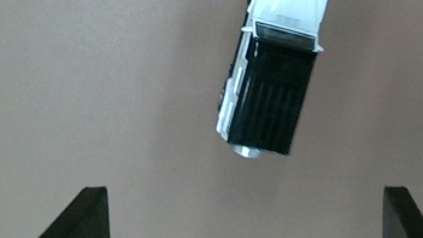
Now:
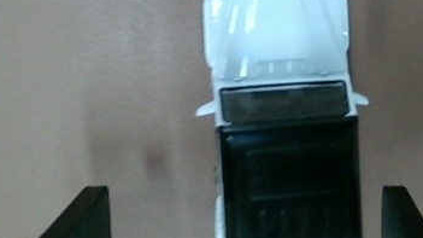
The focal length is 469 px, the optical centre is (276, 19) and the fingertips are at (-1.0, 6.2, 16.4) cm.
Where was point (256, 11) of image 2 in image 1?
out of view
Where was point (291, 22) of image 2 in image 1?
[298, 1]
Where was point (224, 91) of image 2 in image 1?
[258, 23]
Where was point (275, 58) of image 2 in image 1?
[285, 16]
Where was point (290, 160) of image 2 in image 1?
[283, 61]
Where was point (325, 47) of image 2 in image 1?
[310, 18]
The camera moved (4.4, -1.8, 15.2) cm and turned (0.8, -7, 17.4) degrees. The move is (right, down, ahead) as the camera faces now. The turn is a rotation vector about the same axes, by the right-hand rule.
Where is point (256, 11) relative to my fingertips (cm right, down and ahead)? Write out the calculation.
Same point in image 1: out of view, so can't triangulate
Depth by eye ≈ 16.1 cm
Right of the camera = (x - centre x) * depth / focal length = (256 - 276) * 16.1 / 469 = -0.7 cm
Down from the camera = (y - centre y) * depth / focal length = (11 - 19) * 16.1 / 469 = -0.3 cm
Offset = (right, down, depth) - fingertips = (-0.7, -0.3, 16.1) - (-1.0, 6.2, 16.4) = (0.3, -6.5, -0.3) cm
Between the fingers? no
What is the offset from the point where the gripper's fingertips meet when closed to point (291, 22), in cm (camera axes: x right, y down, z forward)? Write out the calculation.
Same point in image 1: (298, 1)
Lens distortion: small
With the camera's turn undone = (298, 1) rotated by (-0.8, 7, -17.4) degrees = (350, -7)
Parallax in x = 350 - 291 = 59 px
Pixels from centre = 350 - 276 = 74 px
Depth = (focal length * move right - pixels from centre * move ahead) / parallax = (469 * 4.4 - 74 * 15.2) / 59 = (2063.6 - 1124.8) / 59 = 938.8 / 59 = 15.9 cm
Right of the camera = (x - centre x) * depth / focal length = (291 - 276) * 15.9 / 469 = 0.5 cm
Down from the camera = (y - centre y) * depth / focal length = (22 - 19) * 15.9 / 469 = 0.1 cm
Offset = (right, down, depth) - fingertips = (0.5, 0.1, 15.9) - (-1.0, 6.2, 16.4) = (1.5, -6.1, -0.5) cm
Between the fingers? no
